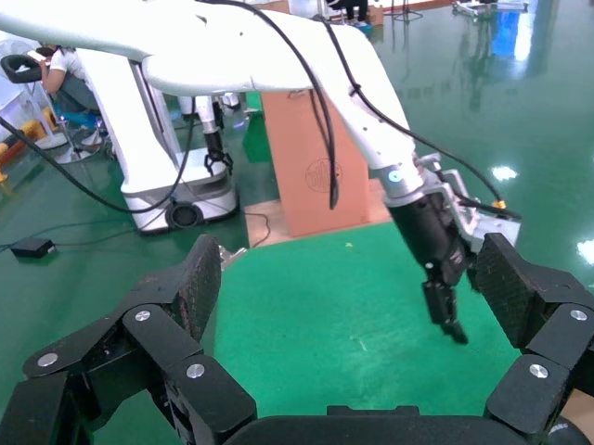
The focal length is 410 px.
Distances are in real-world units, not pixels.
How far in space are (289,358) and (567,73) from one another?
4.980 ft

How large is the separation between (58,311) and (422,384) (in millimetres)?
662

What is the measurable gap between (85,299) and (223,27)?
601 mm

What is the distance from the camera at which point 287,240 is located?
86.8cm

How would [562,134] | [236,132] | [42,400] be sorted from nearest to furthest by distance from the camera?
[42,400], [562,134], [236,132]

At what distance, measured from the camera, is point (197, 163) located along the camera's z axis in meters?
0.973

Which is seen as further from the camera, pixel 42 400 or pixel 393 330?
pixel 393 330

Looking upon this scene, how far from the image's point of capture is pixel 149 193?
2.991 ft

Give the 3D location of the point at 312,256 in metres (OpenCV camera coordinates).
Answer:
(0.032, 0.067, 0.803)

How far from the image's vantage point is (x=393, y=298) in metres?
0.684

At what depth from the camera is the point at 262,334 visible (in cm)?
65.0

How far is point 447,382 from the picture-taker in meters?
0.543

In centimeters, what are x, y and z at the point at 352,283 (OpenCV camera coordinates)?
(10.1, 11.0, 72.7)

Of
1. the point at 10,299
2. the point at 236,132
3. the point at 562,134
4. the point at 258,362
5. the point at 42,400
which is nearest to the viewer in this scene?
the point at 42,400

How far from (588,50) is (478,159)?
1.099 m

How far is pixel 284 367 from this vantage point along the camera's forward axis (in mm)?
594

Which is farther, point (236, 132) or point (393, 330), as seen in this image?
point (236, 132)

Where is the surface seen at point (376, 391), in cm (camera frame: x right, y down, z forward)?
(10.9, 23.3, 54.5)

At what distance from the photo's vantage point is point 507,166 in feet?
3.217

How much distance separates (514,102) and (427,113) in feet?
1.030

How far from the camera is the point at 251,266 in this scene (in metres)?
0.795

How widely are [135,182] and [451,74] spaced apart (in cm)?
127.7

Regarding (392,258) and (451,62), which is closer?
(392,258)
